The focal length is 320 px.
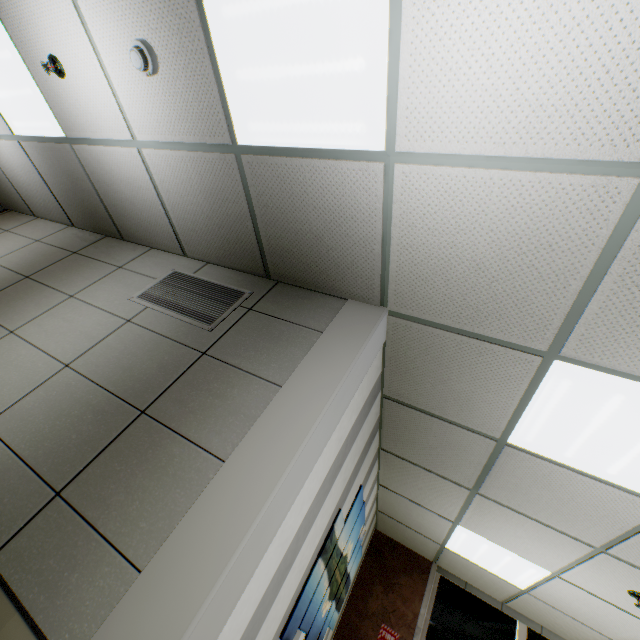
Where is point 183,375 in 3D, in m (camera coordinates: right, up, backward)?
(-0.85, -0.35, -1.99)

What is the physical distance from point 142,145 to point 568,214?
277cm

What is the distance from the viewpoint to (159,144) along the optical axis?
2334 mm

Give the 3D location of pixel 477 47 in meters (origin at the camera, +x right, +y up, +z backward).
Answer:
(0.58, 1.00, -1.18)

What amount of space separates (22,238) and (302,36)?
14.2 feet

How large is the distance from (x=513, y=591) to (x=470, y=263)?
4.96m

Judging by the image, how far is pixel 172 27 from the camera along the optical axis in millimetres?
1714

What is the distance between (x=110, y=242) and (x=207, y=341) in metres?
2.29

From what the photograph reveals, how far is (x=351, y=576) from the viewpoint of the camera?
4.38m

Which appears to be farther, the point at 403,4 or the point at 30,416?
the point at 30,416

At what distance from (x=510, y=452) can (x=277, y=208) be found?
8.35ft

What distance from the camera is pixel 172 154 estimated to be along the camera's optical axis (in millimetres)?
2312

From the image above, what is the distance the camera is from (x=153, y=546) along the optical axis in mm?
1317

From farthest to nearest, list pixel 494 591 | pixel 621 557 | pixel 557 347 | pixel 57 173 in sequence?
pixel 494 591 > pixel 57 173 > pixel 621 557 > pixel 557 347

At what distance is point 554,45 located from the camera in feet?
3.55

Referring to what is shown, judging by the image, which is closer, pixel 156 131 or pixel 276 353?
pixel 276 353

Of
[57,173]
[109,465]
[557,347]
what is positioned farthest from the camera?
[57,173]

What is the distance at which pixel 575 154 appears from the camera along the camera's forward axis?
1227 mm

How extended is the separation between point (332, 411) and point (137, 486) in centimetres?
101

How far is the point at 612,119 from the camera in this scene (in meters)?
1.12

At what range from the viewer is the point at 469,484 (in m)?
3.11

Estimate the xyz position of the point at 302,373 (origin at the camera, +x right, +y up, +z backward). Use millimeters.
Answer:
(-102, -312, -1868)
